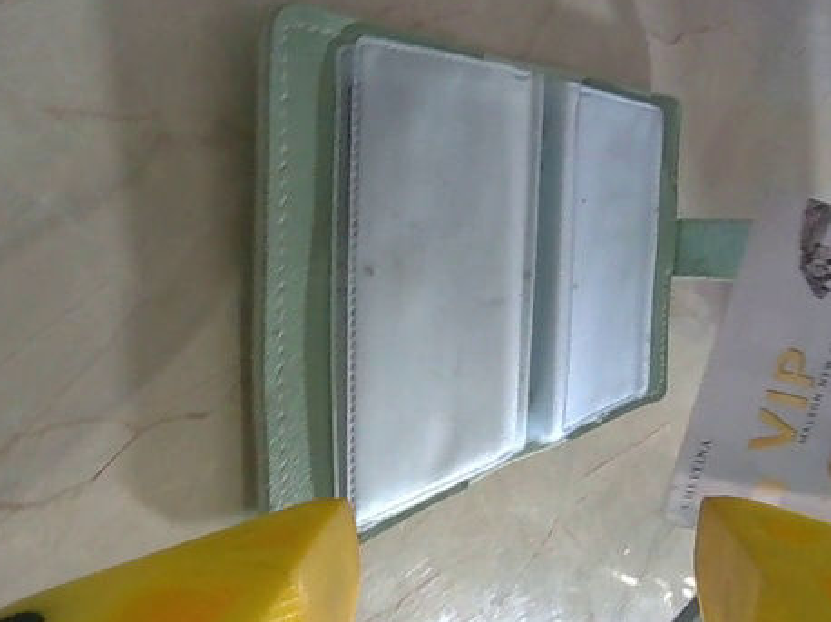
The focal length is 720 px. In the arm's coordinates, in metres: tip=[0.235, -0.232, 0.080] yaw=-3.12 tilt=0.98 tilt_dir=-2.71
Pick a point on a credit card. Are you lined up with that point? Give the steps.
Credit card: pixel (811, 356)
Where the gripper would land, going straight down: (254, 442)
Gap right in the image: about 0.115 m
Gap up in the image: about 0.002 m
Image right, in the arm's axes = (cos(yaw), sin(yaw)) = (cos(-3.12), sin(-3.12)) = (-1.000, -0.022)
Image up, in the arm's axes = (-sin(yaw), cos(yaw)) = (0.022, -1.000)
Move = gap right * image right + gap up * image up = 0.115 * (-1.000, -0.022) + 0.002 * (0.022, -1.000) = (-0.115, -0.005) m
Target = tip + move = (0.235, -0.232) + (-0.115, -0.005) = (0.120, -0.237) m
Length of the move = sqrt((-0.115)^2 + (-0.005)^2) = 0.115 m
Lined up (within 0.02 m)? 0.115 >= 0.02, so no
